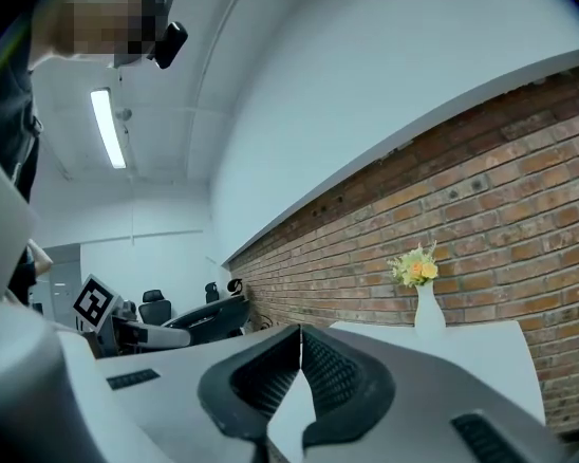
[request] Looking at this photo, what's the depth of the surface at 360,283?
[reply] 0.66 metres
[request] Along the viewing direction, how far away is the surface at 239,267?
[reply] 2.12 metres
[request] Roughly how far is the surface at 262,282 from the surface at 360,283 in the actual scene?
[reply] 1.08 metres
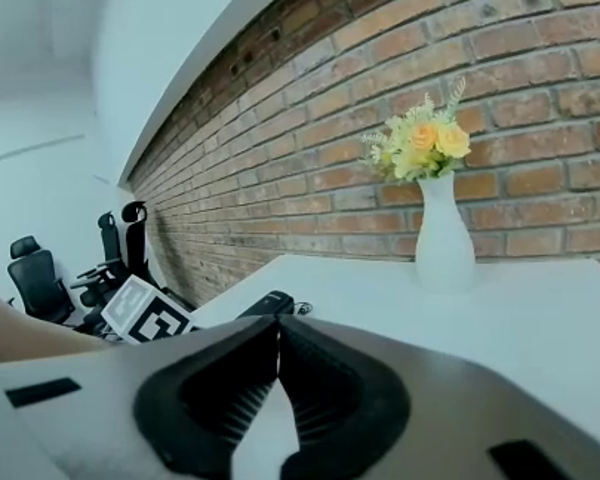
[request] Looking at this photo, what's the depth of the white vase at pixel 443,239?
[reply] 0.33 metres
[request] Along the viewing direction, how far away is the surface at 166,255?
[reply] 1.84 metres
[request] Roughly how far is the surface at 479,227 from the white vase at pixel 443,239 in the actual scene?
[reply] 0.12 metres
